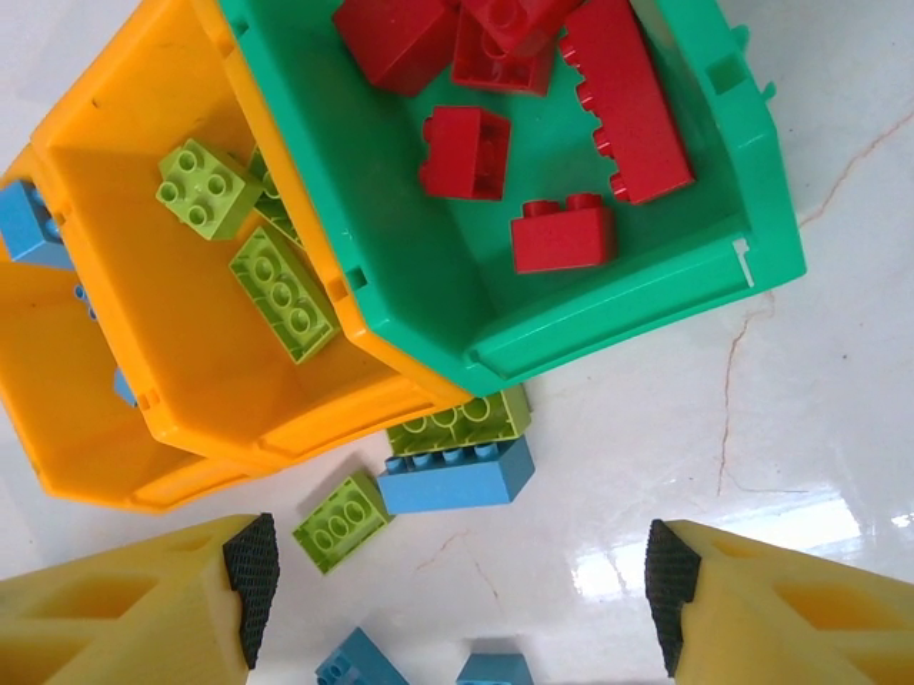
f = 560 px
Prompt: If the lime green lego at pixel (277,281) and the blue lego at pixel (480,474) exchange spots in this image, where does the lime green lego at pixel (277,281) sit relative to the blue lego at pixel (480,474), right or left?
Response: Right

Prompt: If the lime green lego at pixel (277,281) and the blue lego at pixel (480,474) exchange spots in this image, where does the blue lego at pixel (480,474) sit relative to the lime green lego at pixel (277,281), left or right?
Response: Left

